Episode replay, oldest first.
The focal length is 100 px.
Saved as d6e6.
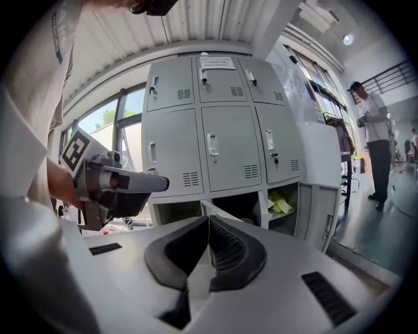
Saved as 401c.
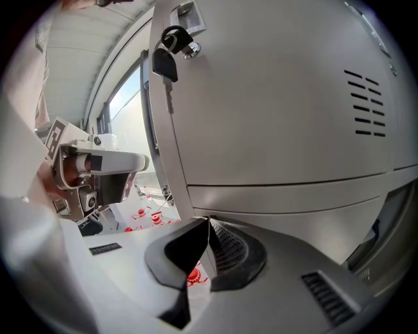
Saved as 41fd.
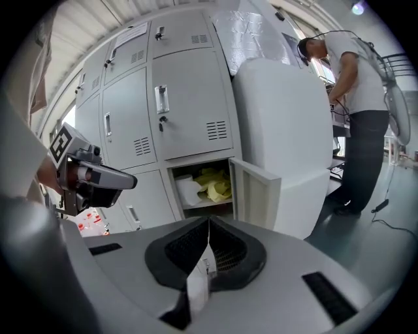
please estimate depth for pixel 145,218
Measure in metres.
0.409 m
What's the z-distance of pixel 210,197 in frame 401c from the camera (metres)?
0.113 m
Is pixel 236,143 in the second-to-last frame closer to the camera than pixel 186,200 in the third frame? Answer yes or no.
yes
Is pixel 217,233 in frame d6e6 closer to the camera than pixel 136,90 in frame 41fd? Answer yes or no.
yes
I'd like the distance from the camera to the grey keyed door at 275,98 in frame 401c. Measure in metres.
0.069 m
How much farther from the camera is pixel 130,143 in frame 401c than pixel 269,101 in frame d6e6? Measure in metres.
0.795 m
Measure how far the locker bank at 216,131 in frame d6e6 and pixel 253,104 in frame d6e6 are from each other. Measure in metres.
0.273 m
